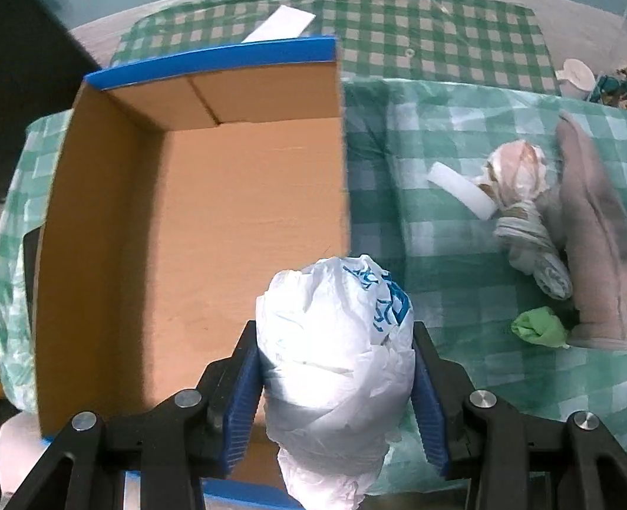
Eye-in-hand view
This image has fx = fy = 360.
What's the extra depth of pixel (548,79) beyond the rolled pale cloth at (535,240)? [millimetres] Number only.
388
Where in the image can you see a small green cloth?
(541,326)
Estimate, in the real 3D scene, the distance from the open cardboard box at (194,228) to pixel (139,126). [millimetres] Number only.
132
